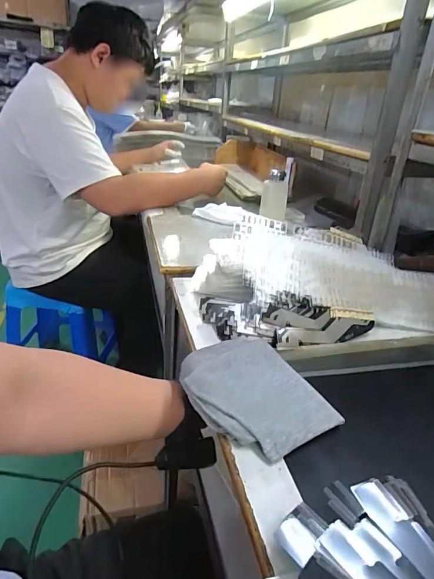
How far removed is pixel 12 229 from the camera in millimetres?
1098

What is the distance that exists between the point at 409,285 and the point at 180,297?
0.353m

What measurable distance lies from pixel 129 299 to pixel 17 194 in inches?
18.42

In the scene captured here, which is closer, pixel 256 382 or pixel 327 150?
pixel 256 382

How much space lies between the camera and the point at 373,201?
71.1 centimetres

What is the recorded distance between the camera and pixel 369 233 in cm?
72.3

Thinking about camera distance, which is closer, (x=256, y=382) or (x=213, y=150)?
(x=256, y=382)

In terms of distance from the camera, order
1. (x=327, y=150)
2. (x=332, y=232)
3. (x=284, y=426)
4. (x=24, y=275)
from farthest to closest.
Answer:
(x=24, y=275) > (x=327, y=150) > (x=332, y=232) > (x=284, y=426)

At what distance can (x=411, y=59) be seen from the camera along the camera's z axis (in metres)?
0.623

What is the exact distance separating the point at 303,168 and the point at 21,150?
1015 mm

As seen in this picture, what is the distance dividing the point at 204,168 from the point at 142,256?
0.426m

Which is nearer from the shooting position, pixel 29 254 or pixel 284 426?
pixel 284 426

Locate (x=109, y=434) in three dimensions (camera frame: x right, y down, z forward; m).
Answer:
(-0.113, 0.151, 0.395)

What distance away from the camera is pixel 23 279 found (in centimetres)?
116.2

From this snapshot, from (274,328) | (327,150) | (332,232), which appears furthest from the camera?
(327,150)

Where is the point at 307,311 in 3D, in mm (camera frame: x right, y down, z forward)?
(120, 29, 501)

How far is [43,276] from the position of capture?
45.51 inches

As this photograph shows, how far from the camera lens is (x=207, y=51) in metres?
2.539

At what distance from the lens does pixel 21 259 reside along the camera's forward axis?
112.8 centimetres

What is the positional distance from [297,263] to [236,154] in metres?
1.084

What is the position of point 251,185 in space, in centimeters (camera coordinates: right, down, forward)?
(11.5, -34.1, 124.7)

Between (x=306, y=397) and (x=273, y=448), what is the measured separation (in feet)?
0.249

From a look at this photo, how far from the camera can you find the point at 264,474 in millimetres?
312
